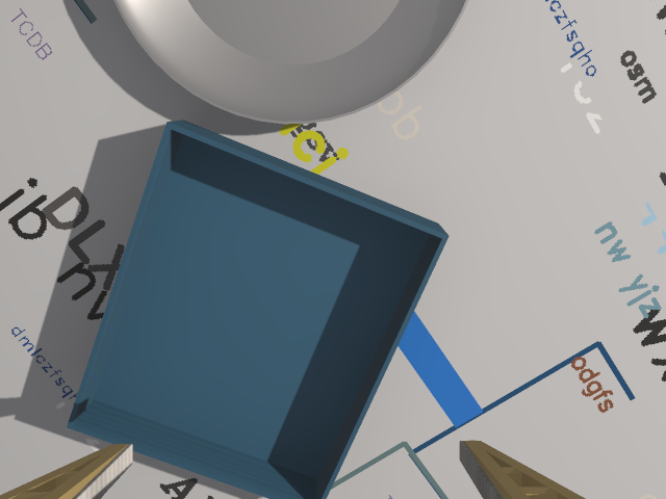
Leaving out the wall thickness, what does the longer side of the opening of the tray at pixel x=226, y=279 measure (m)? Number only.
0.141
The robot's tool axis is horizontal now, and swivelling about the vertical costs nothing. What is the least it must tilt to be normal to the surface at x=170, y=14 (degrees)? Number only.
64
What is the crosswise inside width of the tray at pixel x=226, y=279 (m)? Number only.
0.118
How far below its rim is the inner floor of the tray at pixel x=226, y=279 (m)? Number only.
0.024
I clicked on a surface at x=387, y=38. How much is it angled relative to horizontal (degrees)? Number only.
25
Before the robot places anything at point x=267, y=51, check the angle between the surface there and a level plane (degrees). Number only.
0
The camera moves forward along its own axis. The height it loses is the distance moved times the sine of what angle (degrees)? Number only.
76
